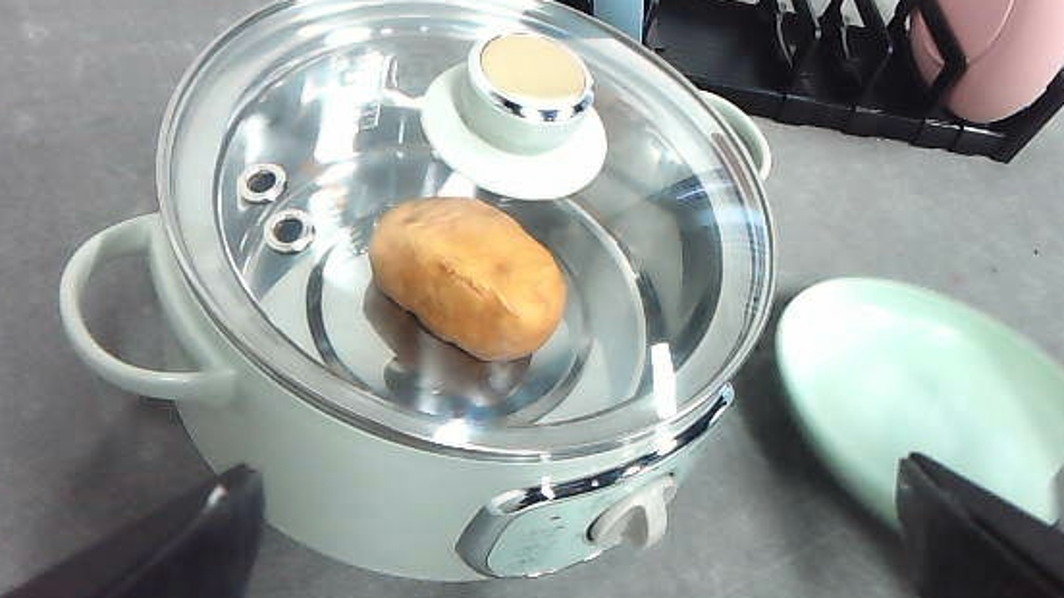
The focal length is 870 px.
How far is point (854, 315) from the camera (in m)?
0.510
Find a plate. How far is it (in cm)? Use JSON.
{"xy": [897, 369], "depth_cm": 51.1}
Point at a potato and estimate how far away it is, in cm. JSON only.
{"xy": [455, 261], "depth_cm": 37.0}
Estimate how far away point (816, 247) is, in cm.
59.3
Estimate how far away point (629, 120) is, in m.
0.434
